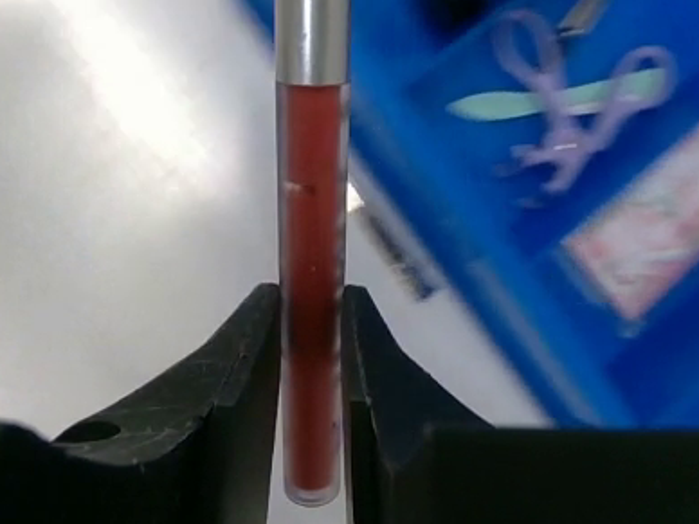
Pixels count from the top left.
Q: Pixel (307, 215) vs pixel (426, 177), which is nearer the lens? Answer in a sentence.
A: In the depth comparison of pixel (307, 215) and pixel (426, 177), the closer one is pixel (307, 215).
Q: Guess how far pixel (453, 299) is from the lens. Answer in a sentence.
A: The distance between the lens and pixel (453, 299) is 12.7 inches.
Q: Pixel (319, 123) and pixel (426, 177): distance? Answer in a sentence.
A: The distance from pixel (319, 123) to pixel (426, 177) is 4.1 inches.
Q: Find the distance between pixel (209, 229) and the camera. Answer in a sentence.
A: From the viewpoint of this photo, pixel (209, 229) is 11.8 inches away.
Q: How far is pixel (669, 231) from me, looking through this camera? Answer in a sentence.
A: Seen from the camera, pixel (669, 231) lies at a depth of 12.7 inches.
Q: Estimate the true distance between pixel (649, 334) and pixel (209, 229). Answer in a sentence.
A: As the crow flies, pixel (649, 334) to pixel (209, 229) is 8.1 inches.
